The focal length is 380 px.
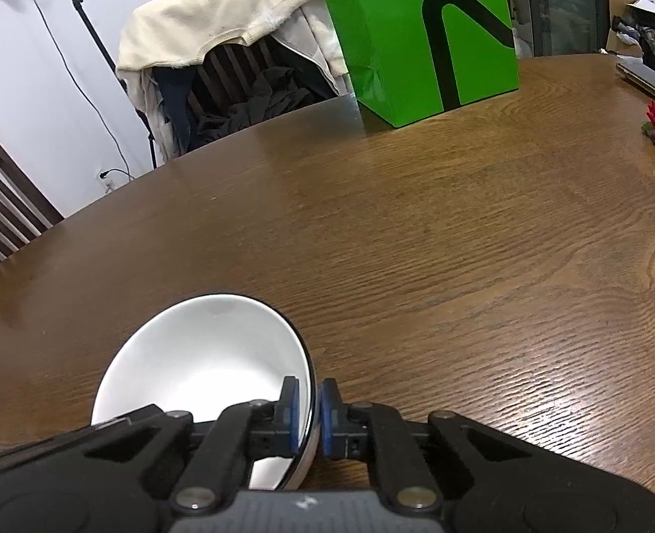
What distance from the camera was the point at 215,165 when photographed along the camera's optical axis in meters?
0.41

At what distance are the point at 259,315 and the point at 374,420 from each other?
3.29 inches

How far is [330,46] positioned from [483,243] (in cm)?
100.2

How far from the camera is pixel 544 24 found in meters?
1.62

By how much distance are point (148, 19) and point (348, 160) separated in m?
0.95

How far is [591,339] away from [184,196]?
0.39 meters

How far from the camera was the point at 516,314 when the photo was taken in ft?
0.63

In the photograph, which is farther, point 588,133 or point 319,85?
point 319,85

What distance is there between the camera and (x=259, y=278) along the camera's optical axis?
0.27 metres

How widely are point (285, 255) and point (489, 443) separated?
0.22 meters

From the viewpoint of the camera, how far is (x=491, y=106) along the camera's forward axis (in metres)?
0.34

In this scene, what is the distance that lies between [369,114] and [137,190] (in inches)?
11.87

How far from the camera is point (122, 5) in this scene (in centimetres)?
107.6

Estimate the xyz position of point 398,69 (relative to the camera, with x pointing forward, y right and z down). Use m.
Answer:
(0.318, 0.069, -0.186)

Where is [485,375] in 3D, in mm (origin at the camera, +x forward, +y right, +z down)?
(177, 82, 54)

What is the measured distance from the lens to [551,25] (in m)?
1.62

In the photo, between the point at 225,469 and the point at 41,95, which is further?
the point at 41,95

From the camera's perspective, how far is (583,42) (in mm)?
1706

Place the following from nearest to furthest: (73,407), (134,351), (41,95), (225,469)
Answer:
(225,469) < (134,351) < (73,407) < (41,95)

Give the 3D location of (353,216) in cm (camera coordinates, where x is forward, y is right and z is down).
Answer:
(28.3, 2.0, -3.8)

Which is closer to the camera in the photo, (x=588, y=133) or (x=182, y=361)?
(x=182, y=361)

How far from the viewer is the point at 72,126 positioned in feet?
3.88

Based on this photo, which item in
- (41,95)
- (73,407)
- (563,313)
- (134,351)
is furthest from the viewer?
(41,95)
